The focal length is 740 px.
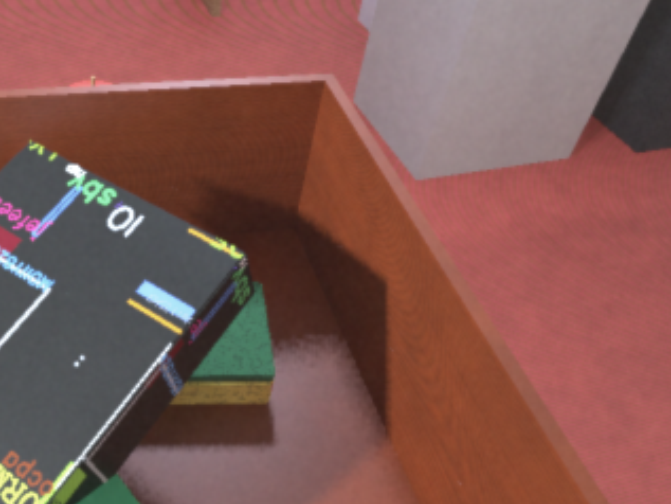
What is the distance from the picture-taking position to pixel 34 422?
27.6 centimetres

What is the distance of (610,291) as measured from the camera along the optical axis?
1.90m

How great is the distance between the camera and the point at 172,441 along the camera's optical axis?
1.239 ft

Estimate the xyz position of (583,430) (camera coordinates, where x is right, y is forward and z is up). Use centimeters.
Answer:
(48.6, 156.1, -36.0)

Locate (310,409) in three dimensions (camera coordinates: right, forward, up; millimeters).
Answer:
(-15, 412, -88)

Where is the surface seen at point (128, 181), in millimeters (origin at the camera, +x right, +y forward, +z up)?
(-128, 443, 44)

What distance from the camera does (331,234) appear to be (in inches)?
18.08

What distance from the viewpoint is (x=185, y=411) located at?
15.47 inches

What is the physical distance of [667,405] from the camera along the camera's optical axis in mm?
1659

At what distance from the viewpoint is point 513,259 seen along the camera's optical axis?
191.7 centimetres

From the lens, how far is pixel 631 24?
6.627ft

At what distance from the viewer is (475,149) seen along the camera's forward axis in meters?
2.10
